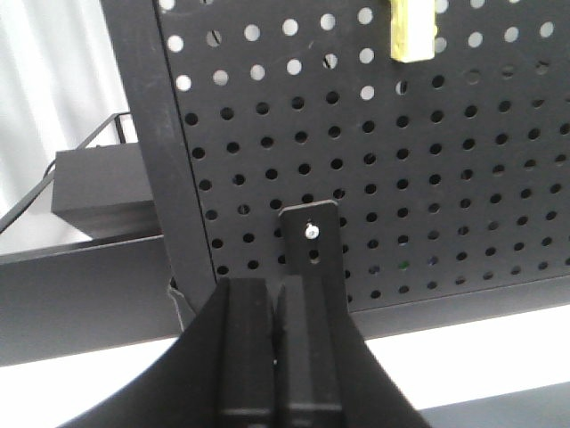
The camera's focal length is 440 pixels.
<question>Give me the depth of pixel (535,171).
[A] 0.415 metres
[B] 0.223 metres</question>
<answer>B</answer>
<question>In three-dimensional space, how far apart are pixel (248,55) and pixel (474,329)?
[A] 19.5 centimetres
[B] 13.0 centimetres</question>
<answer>A</answer>
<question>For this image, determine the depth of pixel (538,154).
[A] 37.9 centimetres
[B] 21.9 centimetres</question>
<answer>B</answer>
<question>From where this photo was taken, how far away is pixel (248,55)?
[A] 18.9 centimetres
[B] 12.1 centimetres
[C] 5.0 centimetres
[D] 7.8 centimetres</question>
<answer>A</answer>
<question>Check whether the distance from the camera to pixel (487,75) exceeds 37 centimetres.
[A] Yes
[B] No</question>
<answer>B</answer>
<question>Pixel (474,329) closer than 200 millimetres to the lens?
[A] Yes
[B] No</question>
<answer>B</answer>
